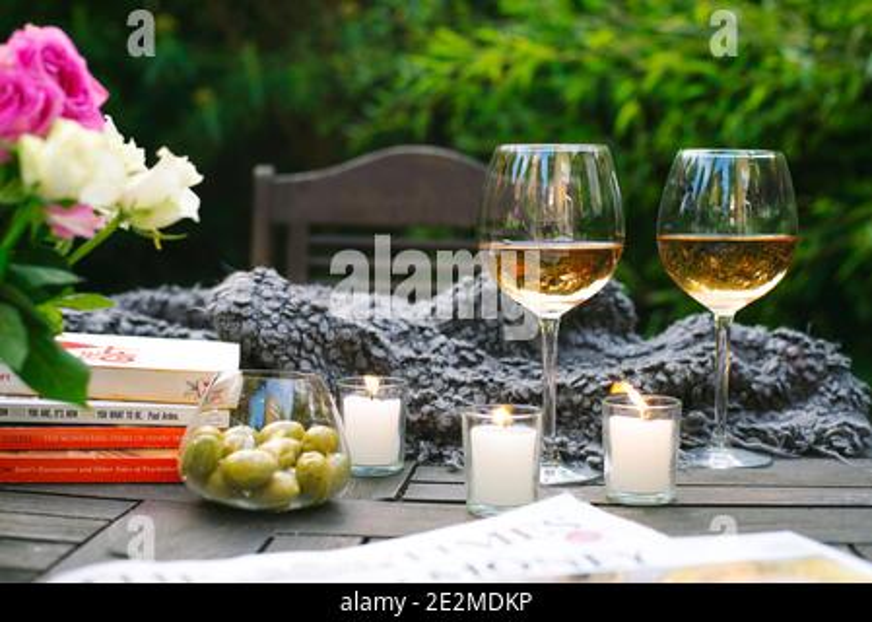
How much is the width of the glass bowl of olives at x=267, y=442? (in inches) About 3.9 in.
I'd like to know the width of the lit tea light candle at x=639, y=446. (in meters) About 0.043 m.
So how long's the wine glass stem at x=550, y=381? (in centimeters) About 9.3 cm.
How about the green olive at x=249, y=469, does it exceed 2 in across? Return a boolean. False
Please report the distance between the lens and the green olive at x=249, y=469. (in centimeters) About 111.5 cm.
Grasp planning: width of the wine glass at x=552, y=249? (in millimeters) About 89 mm.
